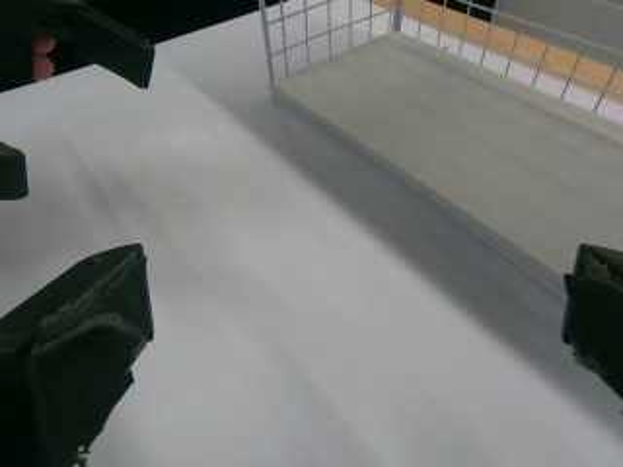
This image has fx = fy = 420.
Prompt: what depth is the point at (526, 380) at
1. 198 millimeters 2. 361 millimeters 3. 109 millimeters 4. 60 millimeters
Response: 1.

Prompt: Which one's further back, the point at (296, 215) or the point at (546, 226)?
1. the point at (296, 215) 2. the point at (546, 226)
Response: 1.

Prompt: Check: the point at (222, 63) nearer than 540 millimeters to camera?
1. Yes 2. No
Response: 1.

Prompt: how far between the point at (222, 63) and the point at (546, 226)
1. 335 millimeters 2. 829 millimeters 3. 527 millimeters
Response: 1.

